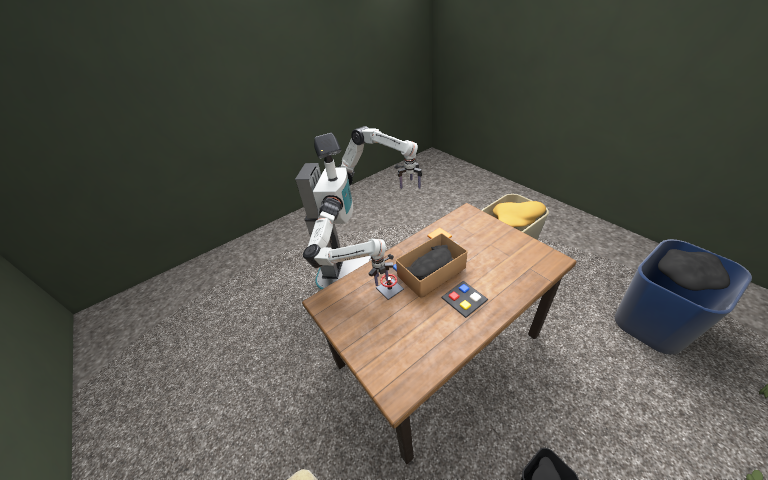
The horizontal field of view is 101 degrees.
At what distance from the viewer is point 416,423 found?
2018 millimetres

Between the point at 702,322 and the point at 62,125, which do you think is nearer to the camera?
the point at 702,322

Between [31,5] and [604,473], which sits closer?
[604,473]

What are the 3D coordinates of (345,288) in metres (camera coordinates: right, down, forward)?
(-0.227, 0.286, 1.885)

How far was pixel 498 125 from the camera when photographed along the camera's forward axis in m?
3.754

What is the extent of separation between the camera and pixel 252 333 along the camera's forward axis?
2.640 metres

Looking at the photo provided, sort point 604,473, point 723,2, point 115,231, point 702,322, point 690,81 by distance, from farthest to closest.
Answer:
point 115,231 → point 690,81 → point 723,2 → point 702,322 → point 604,473

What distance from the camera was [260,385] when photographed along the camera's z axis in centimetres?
230.0

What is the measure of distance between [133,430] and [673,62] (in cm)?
459.0

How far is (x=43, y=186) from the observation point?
2.436 m

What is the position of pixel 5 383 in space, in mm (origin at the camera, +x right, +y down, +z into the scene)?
(-2245, 851, 1895)

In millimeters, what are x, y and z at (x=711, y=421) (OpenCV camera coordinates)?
(1925, 1067, 1878)

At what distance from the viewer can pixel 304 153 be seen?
11.893 feet

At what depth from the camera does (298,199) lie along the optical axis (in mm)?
3870

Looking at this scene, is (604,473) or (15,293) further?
(15,293)

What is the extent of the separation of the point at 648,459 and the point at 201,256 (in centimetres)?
395.4

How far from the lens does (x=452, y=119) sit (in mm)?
4280

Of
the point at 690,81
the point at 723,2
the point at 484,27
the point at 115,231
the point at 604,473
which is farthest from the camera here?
the point at 484,27

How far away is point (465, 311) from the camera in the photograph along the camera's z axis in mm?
1673

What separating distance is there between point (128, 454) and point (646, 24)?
15.220ft

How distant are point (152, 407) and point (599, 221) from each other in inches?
165.19

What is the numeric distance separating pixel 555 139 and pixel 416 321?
270.3cm

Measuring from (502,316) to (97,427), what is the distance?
9.091 ft
